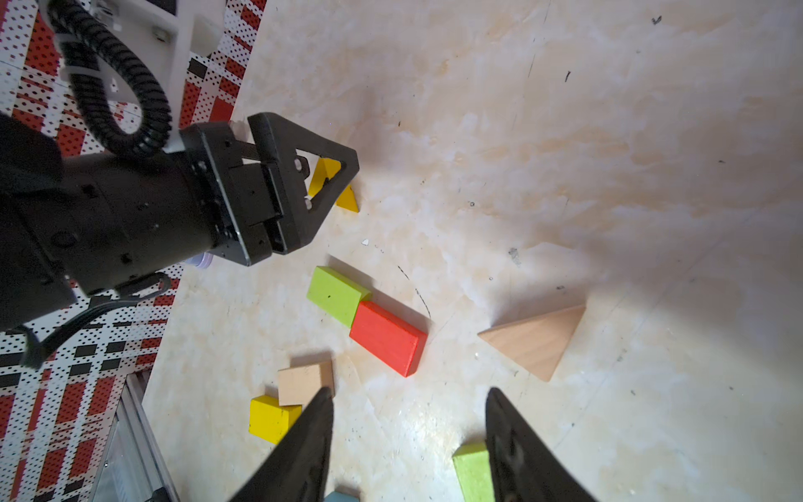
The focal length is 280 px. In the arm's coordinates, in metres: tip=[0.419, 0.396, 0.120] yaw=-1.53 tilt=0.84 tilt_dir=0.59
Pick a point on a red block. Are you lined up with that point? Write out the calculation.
Red block: pixel (383, 333)
Going straight down, the gripper lands at: (487, 363)
Gap right in the image ≈ -0.073 m
Gap up in the image ≈ 0.016 m
Image right, in the arm's axes = (cos(yaw), sin(yaw)) = (cos(-1.53), sin(-1.53)) = (0.041, -0.999)
Image up, in the arm's axes = (-sin(yaw), cos(yaw)) = (0.999, 0.041)
Move = gap right × image right + gap up × image up = -0.073 × (0.041, -0.999) + 0.016 × (0.999, 0.041) = (0.013, 0.074) m
New position = tip + move = (0.419, 0.396) + (0.013, 0.074) = (0.432, 0.470) m
Distance to move = √(0.013² + 0.074²) = 0.075 m
Lined up (within 0.02 m)? 0.075 ≥ 0.02, so no
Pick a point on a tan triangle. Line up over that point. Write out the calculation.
Tan triangle: pixel (533, 340)
Going straight down, the gripper lands at: (487, 363)
Gap right in the image ≈ 0.033 m
Gap up in the image ≈ 0.017 m
Image right, in the arm's axes = (cos(yaw), sin(yaw)) = (cos(-1.53), sin(-1.53)) = (0.041, -0.999)
Image up, in the arm's axes = (-sin(yaw), cos(yaw)) = (0.999, 0.041)
Move = gap right × image right + gap up × image up = 0.033 × (0.041, -0.999) + 0.017 × (0.999, 0.041) = (0.018, -0.032) m
New position = tip + move = (0.419, 0.396) + (0.018, -0.032) = (0.437, 0.364) m
Distance to move = √(0.018² + (-0.032)²) = 0.037 m
Lined up to begin with (within 0.02 m)? 0.037 ≥ 0.02, so no
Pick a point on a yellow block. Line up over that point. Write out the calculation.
Yellow block: pixel (272, 421)
Going straight down, the gripper lands at: (487, 363)
Gap right in the image ≈ -0.203 m
Gap up in the image ≈ -0.064 m
Image right, in the arm's axes = (cos(yaw), sin(yaw)) = (cos(-1.53), sin(-1.53)) = (0.041, -0.999)
Image up, in the arm's axes = (-sin(yaw), cos(yaw)) = (0.999, 0.041)
Move = gap right × image right + gap up × image up = -0.203 × (0.041, -0.999) + (-0.064) × (0.999, 0.041) = (-0.072, 0.200) m
New position = tip + move = (0.419, 0.396) + (-0.072, 0.200) = (0.347, 0.596) m
Distance to move = √((-0.072)² + 0.200²) = 0.213 m
Lined up to begin with (within 0.02 m)? 0.213 ≥ 0.02, so no
